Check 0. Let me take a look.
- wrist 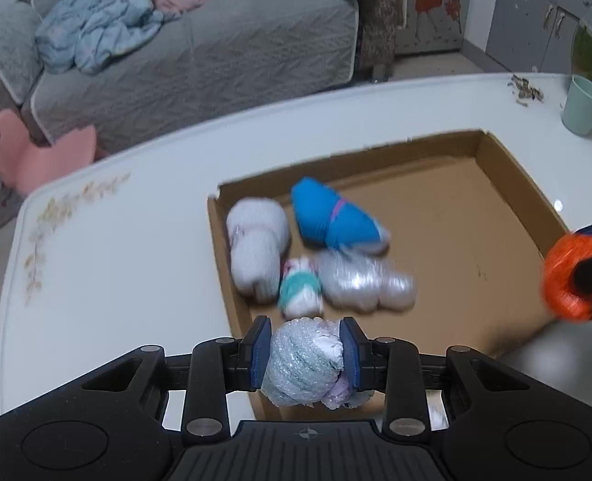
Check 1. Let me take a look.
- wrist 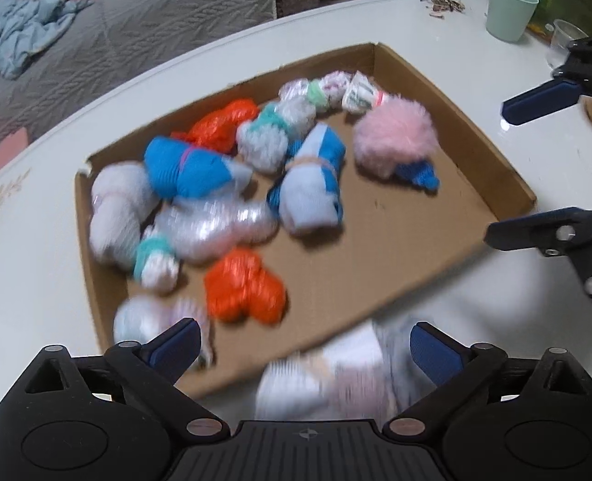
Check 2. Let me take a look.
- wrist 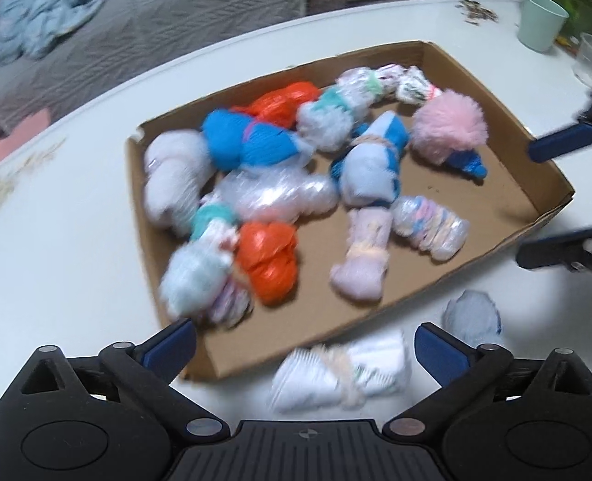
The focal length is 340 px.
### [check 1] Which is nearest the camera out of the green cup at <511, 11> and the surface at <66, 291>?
surface at <66, 291>

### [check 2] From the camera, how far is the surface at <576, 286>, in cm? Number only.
20.9

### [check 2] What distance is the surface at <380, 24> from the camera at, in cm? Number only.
37.8

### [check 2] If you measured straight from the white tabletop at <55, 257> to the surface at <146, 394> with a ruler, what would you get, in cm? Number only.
27.3

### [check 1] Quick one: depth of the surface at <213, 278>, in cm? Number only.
21.1

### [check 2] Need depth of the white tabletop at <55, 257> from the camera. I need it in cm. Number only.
26.3

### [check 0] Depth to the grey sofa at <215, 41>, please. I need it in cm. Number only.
84.5

